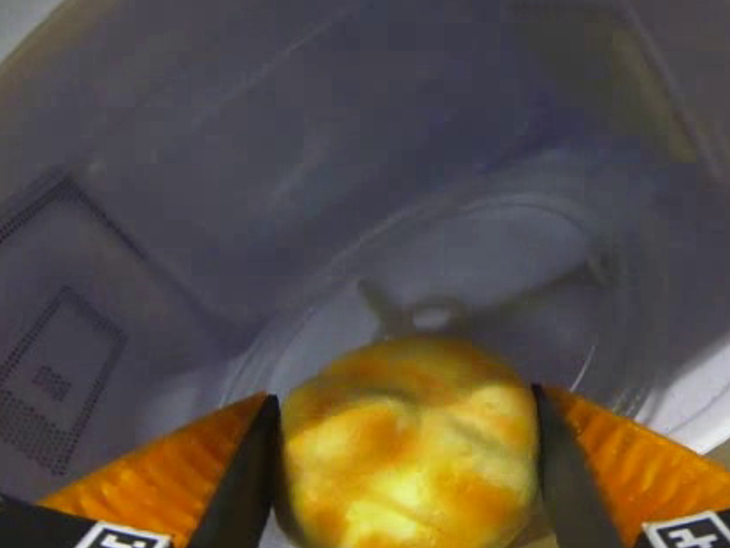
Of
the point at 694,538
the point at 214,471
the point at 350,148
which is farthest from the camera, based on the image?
the point at 350,148

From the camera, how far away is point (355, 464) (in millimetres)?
110

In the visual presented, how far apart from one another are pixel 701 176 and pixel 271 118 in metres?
0.223

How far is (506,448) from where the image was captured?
0.113 m

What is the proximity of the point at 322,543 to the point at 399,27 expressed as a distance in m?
0.268

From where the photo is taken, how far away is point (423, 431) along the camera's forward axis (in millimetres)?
112

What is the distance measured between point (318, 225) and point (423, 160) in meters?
0.076

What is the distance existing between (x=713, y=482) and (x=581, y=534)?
0.026m

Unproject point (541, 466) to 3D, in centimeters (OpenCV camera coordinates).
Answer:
(3.7, 4.9, 11.5)

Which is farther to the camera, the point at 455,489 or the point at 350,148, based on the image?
the point at 350,148

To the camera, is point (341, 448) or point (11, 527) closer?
point (11, 527)

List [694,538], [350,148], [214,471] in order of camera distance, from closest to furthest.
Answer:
[694,538] < [214,471] < [350,148]

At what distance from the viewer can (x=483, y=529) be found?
105 millimetres

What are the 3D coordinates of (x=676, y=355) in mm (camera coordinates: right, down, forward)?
(97, 34, 162)

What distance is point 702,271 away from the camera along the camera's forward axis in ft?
0.567

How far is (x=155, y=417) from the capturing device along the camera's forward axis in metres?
0.271

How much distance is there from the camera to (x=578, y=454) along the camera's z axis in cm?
10.2

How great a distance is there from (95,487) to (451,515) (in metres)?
0.067

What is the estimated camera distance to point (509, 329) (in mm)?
218

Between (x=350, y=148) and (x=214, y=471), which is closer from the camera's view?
(x=214, y=471)

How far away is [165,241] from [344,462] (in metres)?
0.269

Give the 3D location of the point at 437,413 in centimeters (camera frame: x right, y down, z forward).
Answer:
(1.4, 3.4, 11.6)

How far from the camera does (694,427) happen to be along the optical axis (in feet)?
0.462
